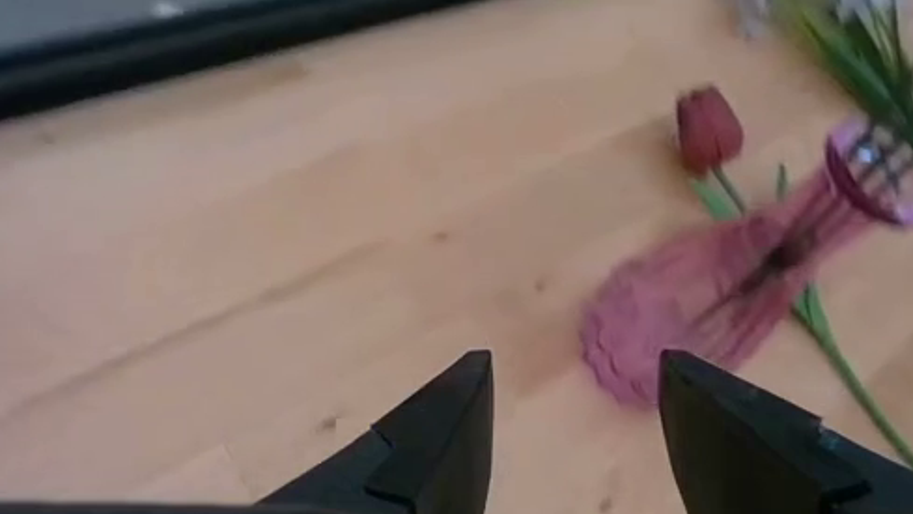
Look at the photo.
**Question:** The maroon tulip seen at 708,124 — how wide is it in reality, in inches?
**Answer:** 1.3

